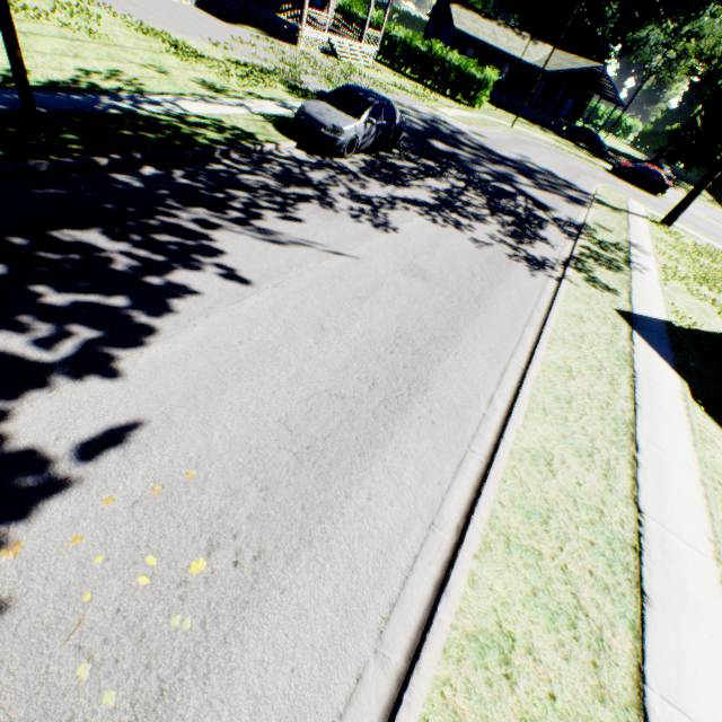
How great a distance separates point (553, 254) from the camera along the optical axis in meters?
12.1

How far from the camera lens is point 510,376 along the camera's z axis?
6609mm

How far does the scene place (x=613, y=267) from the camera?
505 inches

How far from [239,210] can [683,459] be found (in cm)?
961

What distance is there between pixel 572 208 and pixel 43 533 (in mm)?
21775

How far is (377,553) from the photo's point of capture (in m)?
3.74

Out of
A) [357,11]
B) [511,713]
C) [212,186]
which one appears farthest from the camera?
[357,11]

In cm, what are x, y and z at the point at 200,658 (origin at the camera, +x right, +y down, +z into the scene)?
(-124, 229, 278)

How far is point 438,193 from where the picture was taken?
12.5 m

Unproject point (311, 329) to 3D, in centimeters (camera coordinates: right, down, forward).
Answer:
(-78, -49, 571)

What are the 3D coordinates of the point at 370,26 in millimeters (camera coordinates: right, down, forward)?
(887, -30924, 33375)

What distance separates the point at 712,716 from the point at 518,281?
830 centimetres

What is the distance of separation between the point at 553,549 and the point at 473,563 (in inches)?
46.0

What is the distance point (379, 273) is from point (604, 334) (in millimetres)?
5818

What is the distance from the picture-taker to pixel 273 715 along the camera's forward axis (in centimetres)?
270

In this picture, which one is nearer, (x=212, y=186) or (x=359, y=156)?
(x=212, y=186)

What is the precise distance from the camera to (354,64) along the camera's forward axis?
90.1ft

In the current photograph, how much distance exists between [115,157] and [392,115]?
9482 mm

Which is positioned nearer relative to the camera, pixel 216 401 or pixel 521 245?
pixel 216 401

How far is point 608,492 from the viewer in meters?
5.23

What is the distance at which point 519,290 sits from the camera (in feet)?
30.4

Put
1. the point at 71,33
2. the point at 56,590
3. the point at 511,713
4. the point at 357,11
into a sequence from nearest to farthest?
the point at 56,590, the point at 511,713, the point at 71,33, the point at 357,11

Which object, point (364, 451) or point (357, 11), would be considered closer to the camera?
point (364, 451)
